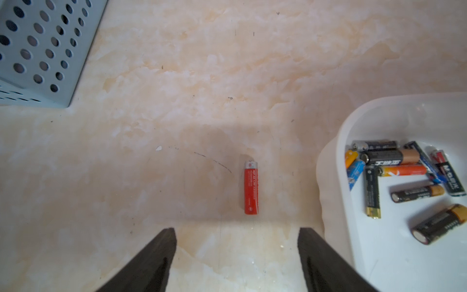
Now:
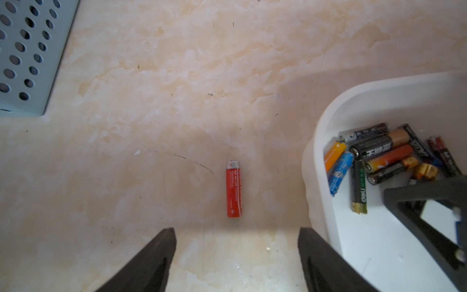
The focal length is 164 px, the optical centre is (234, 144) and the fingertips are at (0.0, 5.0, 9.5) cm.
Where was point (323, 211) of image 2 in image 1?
[344, 213]
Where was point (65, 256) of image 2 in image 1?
[85, 243]
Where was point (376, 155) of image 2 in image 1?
[385, 165]
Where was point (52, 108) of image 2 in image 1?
[77, 101]
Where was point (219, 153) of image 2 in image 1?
[237, 153]
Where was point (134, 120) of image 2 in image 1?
[156, 117]
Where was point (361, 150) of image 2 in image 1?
[372, 158]
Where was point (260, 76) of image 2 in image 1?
[277, 84]
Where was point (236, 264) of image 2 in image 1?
[251, 260]
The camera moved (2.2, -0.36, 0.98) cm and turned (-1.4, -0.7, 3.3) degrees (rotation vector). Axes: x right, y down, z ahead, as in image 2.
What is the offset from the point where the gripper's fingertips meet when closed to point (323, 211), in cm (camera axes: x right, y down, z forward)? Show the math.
Match in image 1: (344, 213)
Lens distortion: small
With the camera's turn undone = (344, 213) rotated by (1.4, 0.7, -3.3) degrees = (350, 202)
Parallax in x = 350 - 323 = 27 px
Pixels from centre = 350 - 234 = 116 px
Depth = (focal length × move right - pixels from centre × move ahead) / parallax = (164 × 2.2 - 116 × 0.98) / 27 = (360.8 - 113.68) / 27 = 247.12 / 27 = 9.2 cm
Right of the camera ≈ 5.0 cm
Down from the camera ≈ 3.5 cm
From the fingertips = (right, down, depth) - fingertips = (5.0, 3.5, 9.2) - (0.0, 5.0, 9.5) = (5.0, -1.5, -0.3) cm
Between the fingers? maybe
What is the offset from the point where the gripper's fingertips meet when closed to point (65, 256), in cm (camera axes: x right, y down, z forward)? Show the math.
Match in image 1: (85, 243)
Lens distortion: small
With the camera's turn undone = (85, 243) rotated by (1.4, 0.7, -3.3) degrees = (96, 245)
Parallax in x = 96 - 65 = 31 px
Pixels from centre = 96 - 234 = -138 px
Depth = (focal length × move right - pixels from centre × move ahead) / parallax = (164 × 2.2 - (-138) × 0.98) / 31 = (360.8 - (-135.24)) / 31 = 496.04 / 31 = 16.0 cm
Right of the camera ≈ -16.6 cm
Down from the camera ≈ 10.3 cm
From the fingertips = (right, down, depth) - fingertips = (-16.6, 10.3, 16.0) - (0.0, 5.0, 9.5) = (-16.6, 5.3, 6.5) cm
Between the fingers? no
